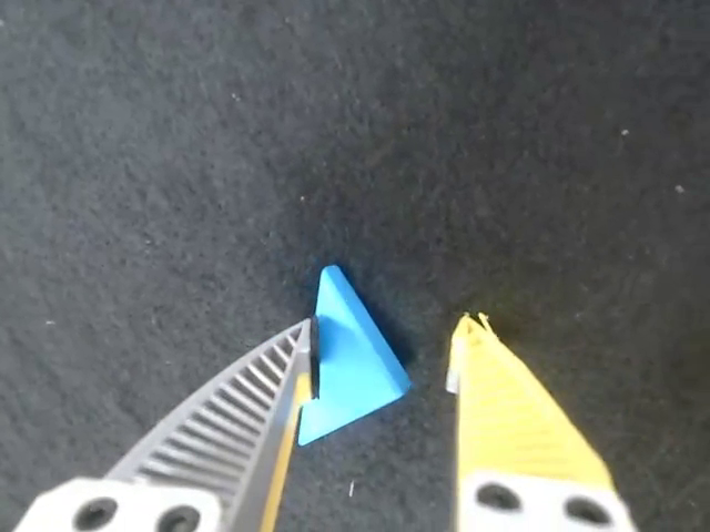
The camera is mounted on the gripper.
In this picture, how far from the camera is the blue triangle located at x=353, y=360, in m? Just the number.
0.112

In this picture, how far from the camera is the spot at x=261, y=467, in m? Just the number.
0.084

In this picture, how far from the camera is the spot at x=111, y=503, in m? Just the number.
0.071

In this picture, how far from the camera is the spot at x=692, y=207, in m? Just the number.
0.095

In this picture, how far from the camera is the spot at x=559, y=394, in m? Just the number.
0.109

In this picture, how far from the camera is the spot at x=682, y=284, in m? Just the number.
0.098

